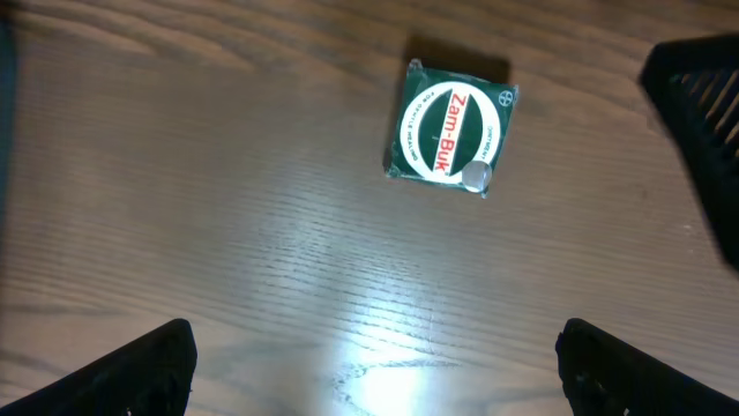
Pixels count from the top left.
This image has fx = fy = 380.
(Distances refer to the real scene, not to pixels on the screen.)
distance from pixel (95, 266) to pixel (342, 282) is roughly 7 inches
From the viewpoint of this photo, pixel (342, 282) is 10 inches away.
Pixel (495, 282) has a depth from the camera of 10 inches.
Between pixel (232, 276) and pixel (572, 54), the more distant from the lens is pixel (232, 276).
The camera sees pixel (95, 266) at a depth of 10 inches.
The depth of pixel (381, 56) is 9 inches.
Pixel (572, 54) and pixel (297, 156) are 7 inches apart.
Looking through the camera, pixel (297, 156) is about 9 inches away.
